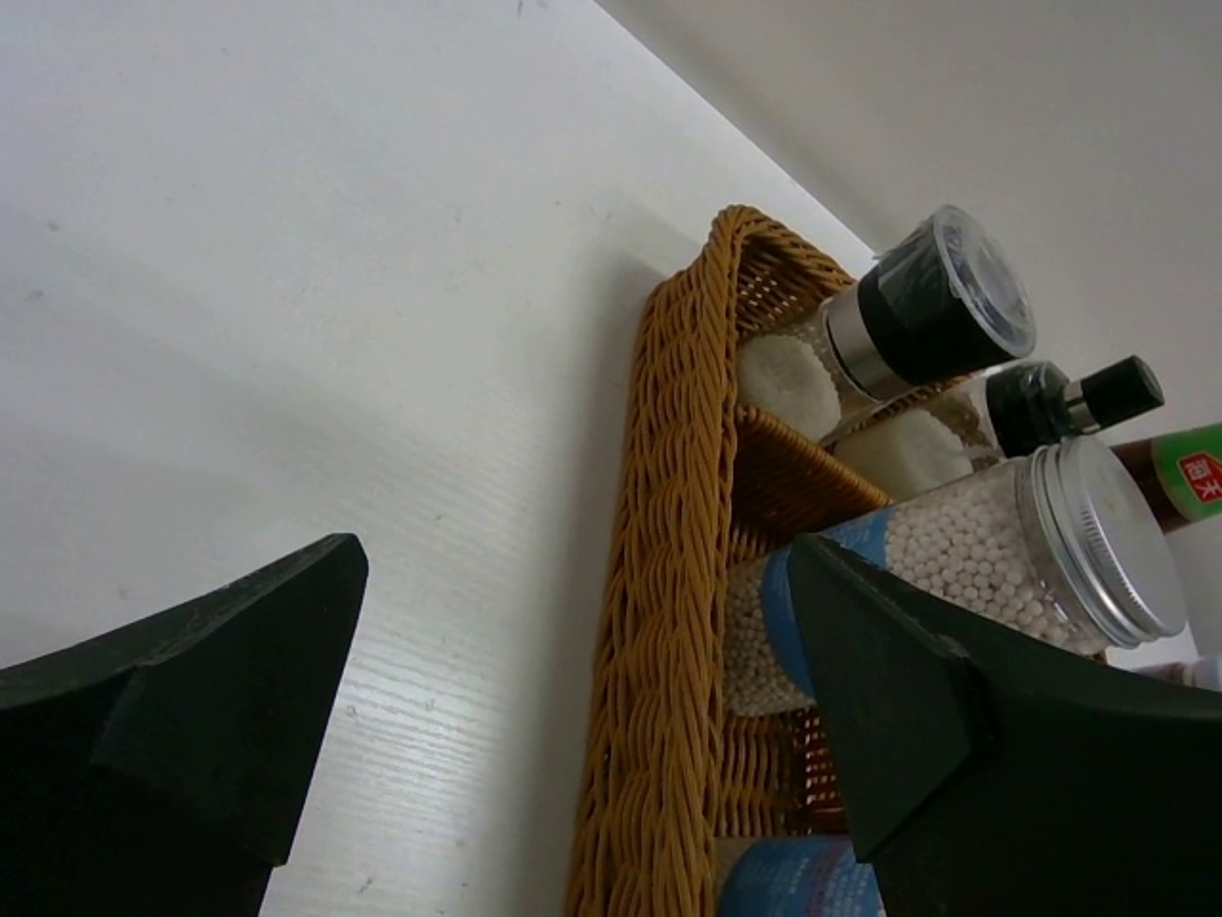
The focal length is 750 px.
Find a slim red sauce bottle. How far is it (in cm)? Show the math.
Pixel: (1177, 467)
Opposite edges: (1166, 434), (1186, 524)
Size in pixels = √((1186 - 1166)² + (524 - 434)²) = 92 px
Actual size ≈ 4.0 cm
Depth = focal length × actual size / size in pixels = 750 × 4.0 / 92 = 32.6 cm
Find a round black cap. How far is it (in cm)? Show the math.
Pixel: (1127, 390)
Opposite edges: (1111, 364), (1132, 418)
Size in pixels = √((1132 - 1111)² + (418 - 364)²) = 58 px
Actual size ≈ 2.4 cm
Depth = focal length × actual size / size in pixels = 750 × 2.4 / 58 = 31.0 cm
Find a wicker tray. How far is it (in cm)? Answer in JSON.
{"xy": [722, 482], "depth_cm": 25.7}
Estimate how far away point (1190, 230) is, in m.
0.55
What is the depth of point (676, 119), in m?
0.46
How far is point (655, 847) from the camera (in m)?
0.20
